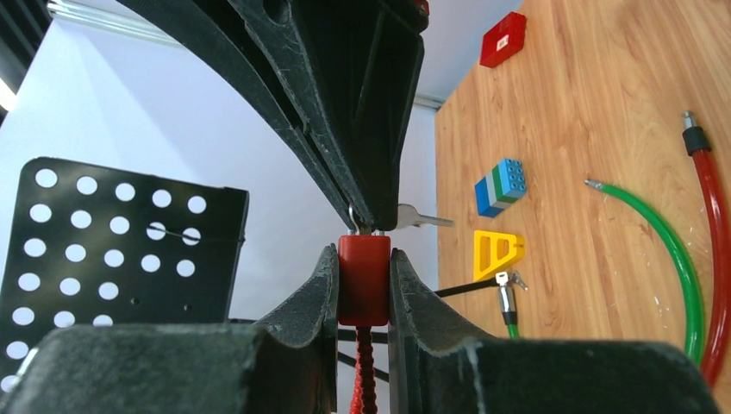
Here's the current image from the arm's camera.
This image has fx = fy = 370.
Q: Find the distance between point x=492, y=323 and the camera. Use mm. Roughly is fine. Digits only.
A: 636
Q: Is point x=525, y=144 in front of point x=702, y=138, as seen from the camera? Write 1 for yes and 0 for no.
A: 0
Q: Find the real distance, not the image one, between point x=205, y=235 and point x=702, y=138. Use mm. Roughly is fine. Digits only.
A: 559
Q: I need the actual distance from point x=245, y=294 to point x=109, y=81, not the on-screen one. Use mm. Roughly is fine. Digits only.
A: 569
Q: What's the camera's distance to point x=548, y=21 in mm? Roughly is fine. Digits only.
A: 619
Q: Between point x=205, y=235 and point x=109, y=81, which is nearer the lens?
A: point x=205, y=235
